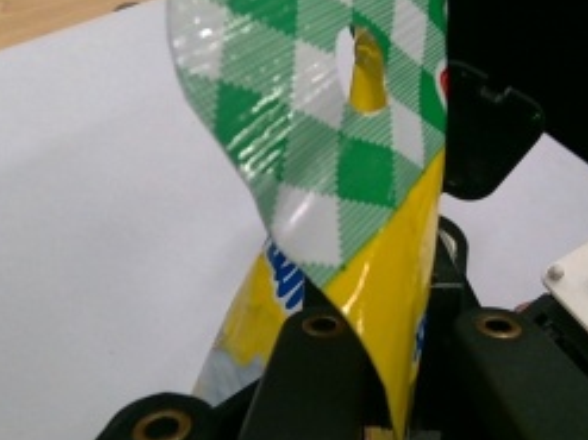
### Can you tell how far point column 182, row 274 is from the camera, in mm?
326 mm

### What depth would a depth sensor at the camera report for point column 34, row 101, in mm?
371 mm

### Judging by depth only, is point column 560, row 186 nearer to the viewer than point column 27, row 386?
no

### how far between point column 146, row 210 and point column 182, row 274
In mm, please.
53 mm

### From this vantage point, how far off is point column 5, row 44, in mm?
423 mm

